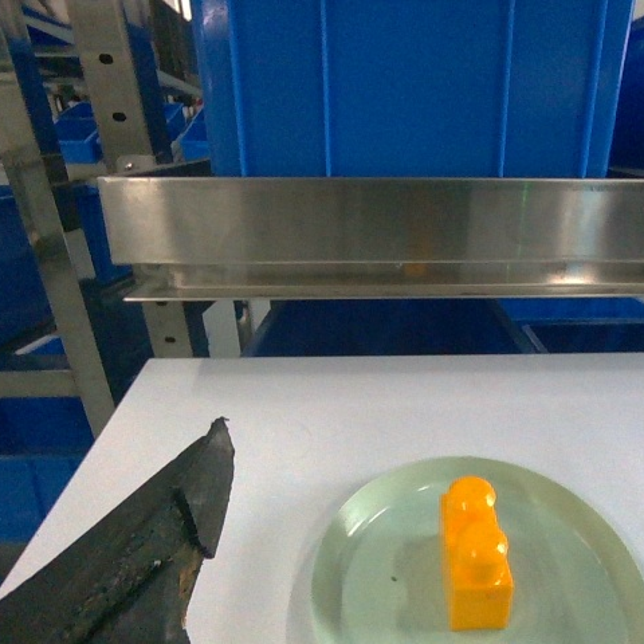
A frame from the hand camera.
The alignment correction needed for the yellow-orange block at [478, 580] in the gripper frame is 30mm to the right and 172mm down.
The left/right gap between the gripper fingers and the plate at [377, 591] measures 22mm to the left.
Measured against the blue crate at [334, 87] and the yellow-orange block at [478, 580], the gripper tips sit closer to the yellow-orange block.
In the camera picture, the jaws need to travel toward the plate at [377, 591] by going down.
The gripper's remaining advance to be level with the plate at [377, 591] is 110mm.
